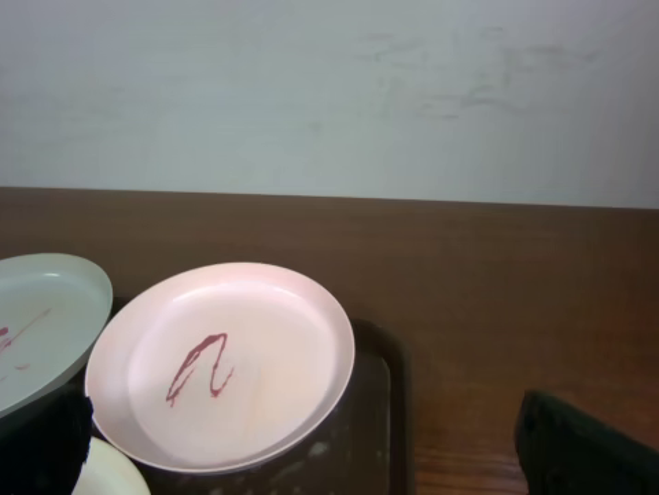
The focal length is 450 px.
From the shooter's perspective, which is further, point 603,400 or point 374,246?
point 374,246

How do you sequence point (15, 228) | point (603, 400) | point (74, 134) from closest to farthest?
point (603, 400) < point (15, 228) < point (74, 134)

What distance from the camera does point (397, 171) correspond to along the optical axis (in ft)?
2.02

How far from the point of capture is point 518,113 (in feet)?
1.86

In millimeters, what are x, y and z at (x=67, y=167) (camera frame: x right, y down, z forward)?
(-394, -121, 643)

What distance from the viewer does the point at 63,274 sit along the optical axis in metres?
0.40

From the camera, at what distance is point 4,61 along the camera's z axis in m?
0.57

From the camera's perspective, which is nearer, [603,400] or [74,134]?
[603,400]

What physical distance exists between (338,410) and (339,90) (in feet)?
1.34

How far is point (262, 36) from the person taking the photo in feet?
1.78

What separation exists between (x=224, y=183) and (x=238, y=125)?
8.9 centimetres

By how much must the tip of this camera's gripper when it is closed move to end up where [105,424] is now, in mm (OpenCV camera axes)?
(-131, 73, 168)

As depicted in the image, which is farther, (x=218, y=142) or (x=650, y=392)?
(x=218, y=142)

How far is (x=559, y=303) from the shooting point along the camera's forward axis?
42.2 centimetres

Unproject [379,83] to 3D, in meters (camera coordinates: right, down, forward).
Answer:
(0.062, -0.205, 0.560)

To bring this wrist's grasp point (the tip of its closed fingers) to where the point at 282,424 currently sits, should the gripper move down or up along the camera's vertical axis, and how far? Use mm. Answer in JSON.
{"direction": "down", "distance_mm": 80}

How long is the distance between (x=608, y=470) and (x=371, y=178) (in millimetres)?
567

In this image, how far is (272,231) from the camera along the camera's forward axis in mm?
542

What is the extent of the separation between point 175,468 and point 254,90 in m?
0.47

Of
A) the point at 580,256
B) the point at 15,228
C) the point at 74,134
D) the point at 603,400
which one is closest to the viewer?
the point at 603,400

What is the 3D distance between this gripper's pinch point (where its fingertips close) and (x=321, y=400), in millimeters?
214

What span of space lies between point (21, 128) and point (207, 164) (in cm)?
28.2

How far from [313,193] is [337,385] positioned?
1.240 ft

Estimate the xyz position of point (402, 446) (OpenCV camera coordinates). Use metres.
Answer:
(0.045, 0.123, 0.279)

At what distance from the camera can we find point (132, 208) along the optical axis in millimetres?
601

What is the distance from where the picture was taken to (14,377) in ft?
1.02

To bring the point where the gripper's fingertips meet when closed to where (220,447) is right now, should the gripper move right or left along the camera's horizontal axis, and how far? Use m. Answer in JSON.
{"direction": "left", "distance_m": 0.062}
